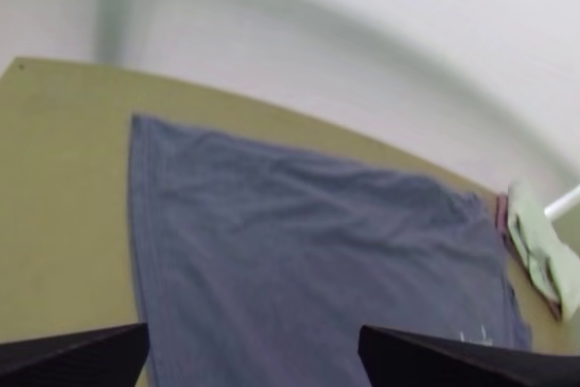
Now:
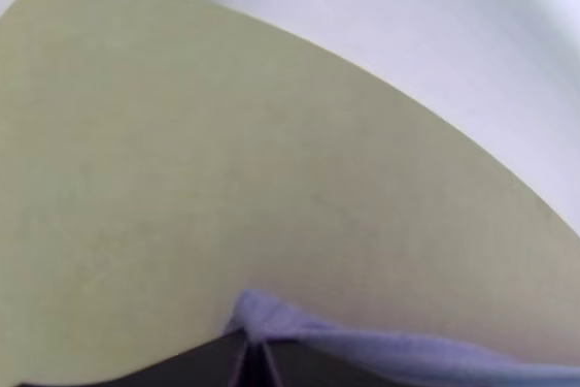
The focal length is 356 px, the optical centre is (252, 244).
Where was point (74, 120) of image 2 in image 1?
[48, 132]
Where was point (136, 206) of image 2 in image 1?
[83, 164]
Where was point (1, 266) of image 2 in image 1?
[14, 198]
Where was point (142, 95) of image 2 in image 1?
[81, 117]
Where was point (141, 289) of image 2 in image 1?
[88, 198]
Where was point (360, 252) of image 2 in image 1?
[206, 173]
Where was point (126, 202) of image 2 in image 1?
[77, 163]
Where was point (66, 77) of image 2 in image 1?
[40, 114]
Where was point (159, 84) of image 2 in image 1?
[89, 111]
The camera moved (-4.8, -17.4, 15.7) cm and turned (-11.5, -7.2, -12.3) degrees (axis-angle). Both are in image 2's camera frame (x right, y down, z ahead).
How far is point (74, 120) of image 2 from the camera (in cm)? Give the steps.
Same point in image 1: (48, 132)
Lens distortion: too large to triangulate
Depth ≈ 19.3 cm
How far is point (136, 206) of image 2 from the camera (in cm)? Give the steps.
Same point in image 1: (83, 164)
Lens distortion: too large to triangulate
Depth ≈ 19.6 cm
